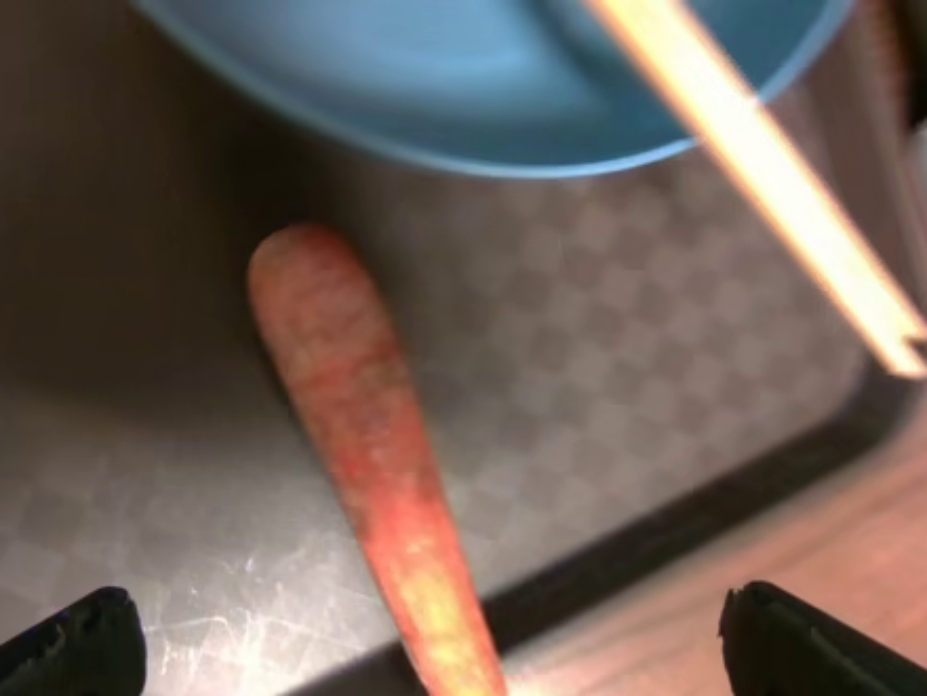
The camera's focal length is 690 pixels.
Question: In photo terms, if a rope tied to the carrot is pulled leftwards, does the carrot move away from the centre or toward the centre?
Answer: away from the centre

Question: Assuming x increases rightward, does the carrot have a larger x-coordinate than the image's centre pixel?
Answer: no

